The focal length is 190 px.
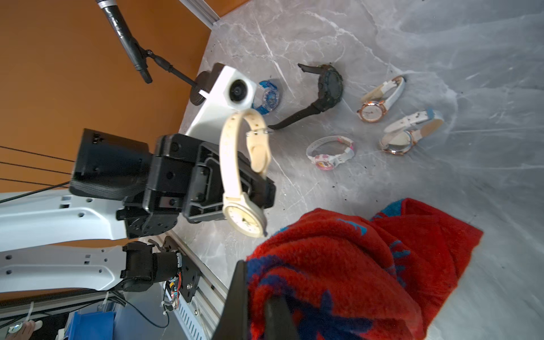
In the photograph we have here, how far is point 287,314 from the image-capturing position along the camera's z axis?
0.217ft

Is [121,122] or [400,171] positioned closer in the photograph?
[400,171]

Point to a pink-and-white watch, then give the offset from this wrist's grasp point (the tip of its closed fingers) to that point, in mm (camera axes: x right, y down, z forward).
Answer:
[326,157], offset (87, -62, 181)

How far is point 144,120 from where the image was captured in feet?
2.145

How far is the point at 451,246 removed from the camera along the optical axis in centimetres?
19.0

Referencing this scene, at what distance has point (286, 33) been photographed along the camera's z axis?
1.473 feet

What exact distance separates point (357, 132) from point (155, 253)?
1.668ft

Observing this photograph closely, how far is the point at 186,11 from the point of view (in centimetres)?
70.3

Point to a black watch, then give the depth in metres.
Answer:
[329, 85], 0.288 metres

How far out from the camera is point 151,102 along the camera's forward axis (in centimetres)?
66.1

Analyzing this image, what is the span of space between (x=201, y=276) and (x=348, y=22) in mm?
572

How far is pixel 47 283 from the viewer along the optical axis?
29.0 centimetres

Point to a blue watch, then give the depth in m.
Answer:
[269, 99], 0.390 m

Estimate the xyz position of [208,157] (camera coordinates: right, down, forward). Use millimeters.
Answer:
(-51, -7, 168)

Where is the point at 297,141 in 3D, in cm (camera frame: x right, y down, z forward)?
(5.9, -4.3, 35.5)

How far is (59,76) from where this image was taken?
19.96 inches

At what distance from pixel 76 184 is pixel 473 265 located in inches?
15.46

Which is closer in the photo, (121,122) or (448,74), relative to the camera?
(448,74)

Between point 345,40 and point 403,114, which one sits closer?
point 403,114

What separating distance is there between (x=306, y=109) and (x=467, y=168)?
208 mm
